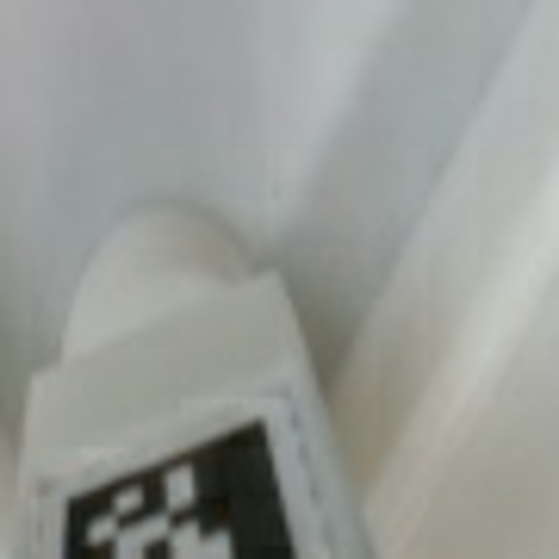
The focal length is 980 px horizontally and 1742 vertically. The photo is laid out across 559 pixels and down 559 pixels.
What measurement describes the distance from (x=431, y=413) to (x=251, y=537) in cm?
5.4

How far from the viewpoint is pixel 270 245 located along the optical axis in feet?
0.502

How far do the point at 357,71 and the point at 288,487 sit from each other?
0.071 metres

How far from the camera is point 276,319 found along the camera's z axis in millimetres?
113

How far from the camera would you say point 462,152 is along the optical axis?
0.505ft

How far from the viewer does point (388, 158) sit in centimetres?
15.4

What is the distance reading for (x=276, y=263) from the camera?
15.4 centimetres

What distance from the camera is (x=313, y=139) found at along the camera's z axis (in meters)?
0.152

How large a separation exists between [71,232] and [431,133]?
0.055 metres

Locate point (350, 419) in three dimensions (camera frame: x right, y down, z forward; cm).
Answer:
(1.0, 1.2, 14.7)

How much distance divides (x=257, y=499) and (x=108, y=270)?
6.0cm

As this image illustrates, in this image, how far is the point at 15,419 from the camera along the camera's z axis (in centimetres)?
14.9

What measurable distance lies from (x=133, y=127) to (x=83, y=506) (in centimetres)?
6.0

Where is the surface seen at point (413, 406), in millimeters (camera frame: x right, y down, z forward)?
(18, 10, 134)

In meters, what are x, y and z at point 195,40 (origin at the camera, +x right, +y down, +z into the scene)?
(-0.012, -0.020, 0.147)

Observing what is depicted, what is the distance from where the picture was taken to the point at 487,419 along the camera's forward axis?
0.135 m

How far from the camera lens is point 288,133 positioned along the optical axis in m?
0.151

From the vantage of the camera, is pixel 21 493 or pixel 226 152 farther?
pixel 226 152

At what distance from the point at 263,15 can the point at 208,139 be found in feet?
0.043
